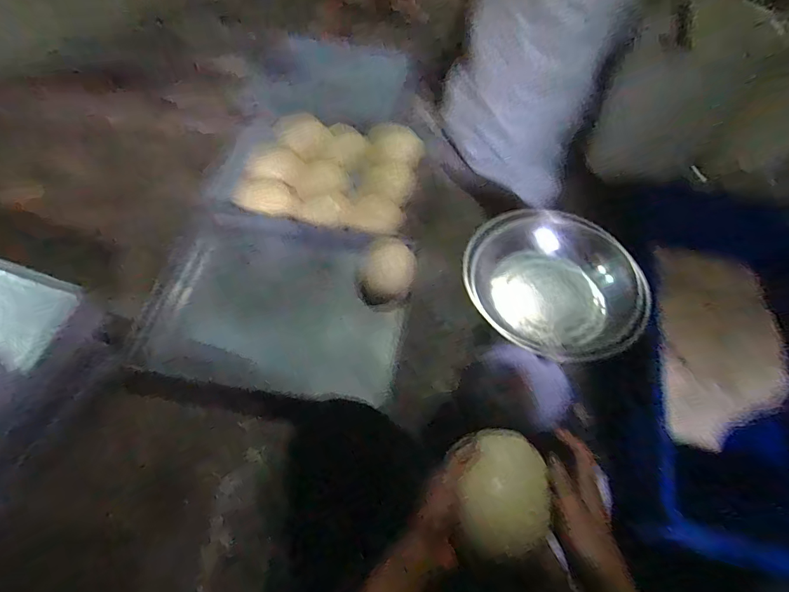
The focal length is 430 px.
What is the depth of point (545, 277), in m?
0.597
